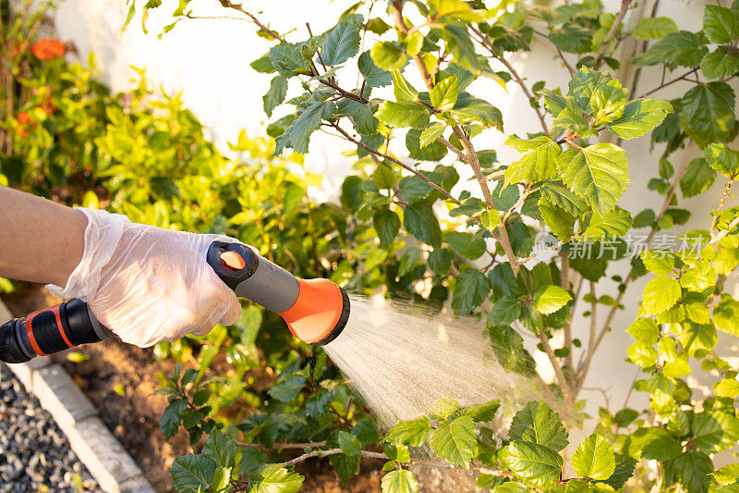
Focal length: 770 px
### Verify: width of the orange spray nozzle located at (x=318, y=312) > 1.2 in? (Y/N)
Y

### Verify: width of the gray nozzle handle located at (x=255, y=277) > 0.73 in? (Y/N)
Y

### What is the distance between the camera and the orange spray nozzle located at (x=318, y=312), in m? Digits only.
0.520

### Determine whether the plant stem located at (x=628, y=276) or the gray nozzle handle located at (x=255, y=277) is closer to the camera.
gray nozzle handle

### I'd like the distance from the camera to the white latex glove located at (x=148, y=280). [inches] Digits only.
19.4

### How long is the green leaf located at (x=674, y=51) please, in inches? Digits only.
2.1

